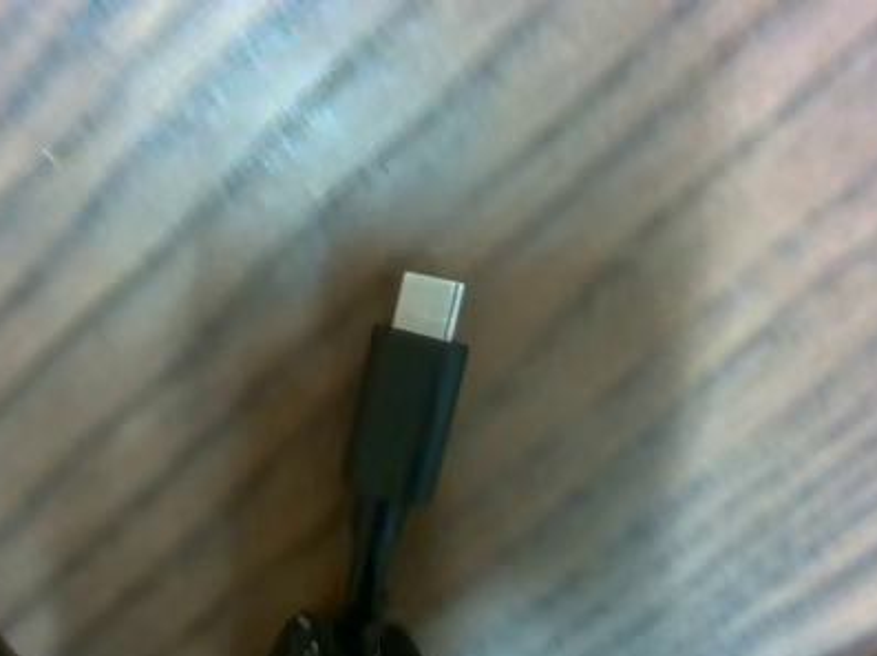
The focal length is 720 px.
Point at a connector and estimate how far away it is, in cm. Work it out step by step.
Position in the image: (418, 356)
Edge pixels: (386, 500), (434, 279)
Size in the image = √((434 − 386)² + (500 − 279)²) = 226 px
Real size ≈ 2.7 cm
Depth = focal length × real size / size in the image = 720 × 2.7 / 226 = 8.6 cm
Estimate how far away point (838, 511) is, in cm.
9.7
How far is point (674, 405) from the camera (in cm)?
9.5
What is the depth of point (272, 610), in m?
0.100
